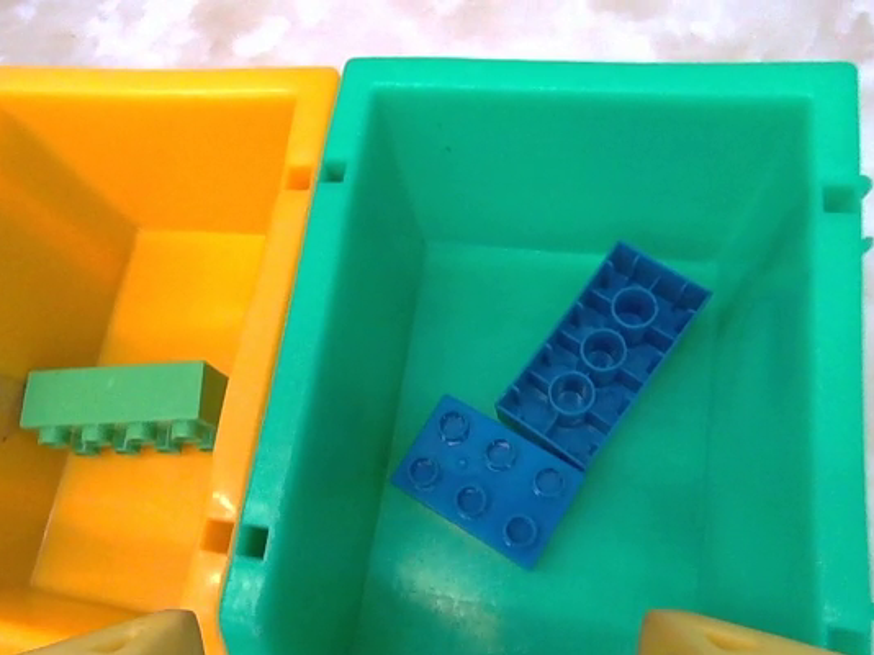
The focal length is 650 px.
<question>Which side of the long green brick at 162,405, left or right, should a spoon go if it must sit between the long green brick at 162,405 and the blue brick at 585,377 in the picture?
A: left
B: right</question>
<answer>B</answer>
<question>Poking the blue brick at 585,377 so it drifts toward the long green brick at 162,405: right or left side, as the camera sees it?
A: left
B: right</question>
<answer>B</answer>
